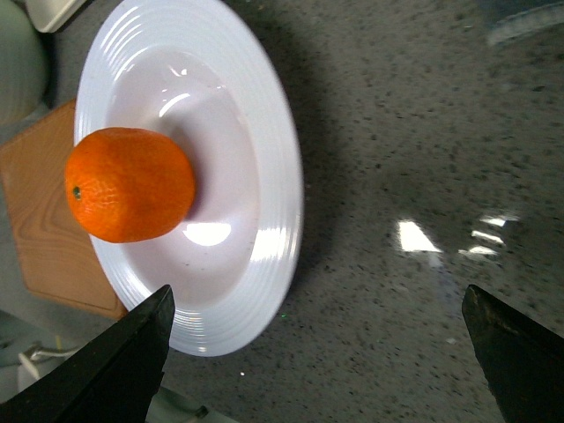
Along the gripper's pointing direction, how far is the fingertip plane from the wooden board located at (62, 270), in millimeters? 227 mm
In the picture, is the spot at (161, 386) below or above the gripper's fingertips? below
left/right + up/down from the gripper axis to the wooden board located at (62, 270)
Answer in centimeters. left: 25.3 cm and down: 17.7 cm
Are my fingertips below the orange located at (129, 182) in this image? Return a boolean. true
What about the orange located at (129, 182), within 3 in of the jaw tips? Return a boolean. false
